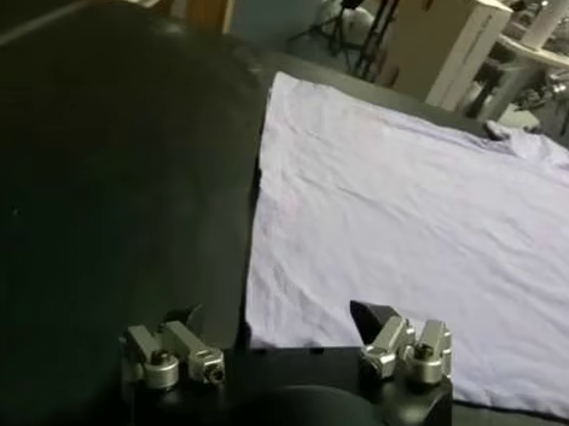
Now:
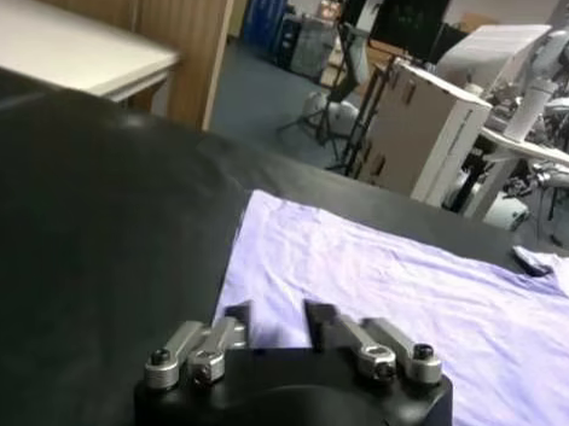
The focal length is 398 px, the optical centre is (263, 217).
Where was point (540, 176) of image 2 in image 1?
[556, 88]
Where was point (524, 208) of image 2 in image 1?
[536, 122]
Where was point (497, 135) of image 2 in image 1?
[513, 43]
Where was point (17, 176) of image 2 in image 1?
[96, 74]
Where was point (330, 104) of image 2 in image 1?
[344, 11]
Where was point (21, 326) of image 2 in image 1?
[137, 178]
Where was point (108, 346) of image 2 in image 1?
[198, 193]
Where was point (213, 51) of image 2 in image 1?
out of view
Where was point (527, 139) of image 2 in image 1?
[545, 47]
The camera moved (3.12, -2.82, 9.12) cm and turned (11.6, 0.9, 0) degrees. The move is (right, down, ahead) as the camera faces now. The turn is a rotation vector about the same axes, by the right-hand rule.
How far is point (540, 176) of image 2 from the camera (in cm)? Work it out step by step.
Match in image 1: (556, 88)
Lens distortion: small
With the camera's turn undone = (556, 88) rotated by (-11.6, -0.9, 0) degrees = (534, 174)
Shift in x = 534 - 540 = -6 px, too small to triangulate
Depth by eye: about 197.7 cm
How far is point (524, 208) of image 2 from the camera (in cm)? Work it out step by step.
Match in image 1: (536, 122)
Lens distortion: small
With the camera's turn undone = (536, 122) rotated by (-11.6, -0.9, 0) degrees = (520, 205)
Shift in x = 520 - 524 = -4 px, too small to triangulate
Depth by eye: about 266.8 cm
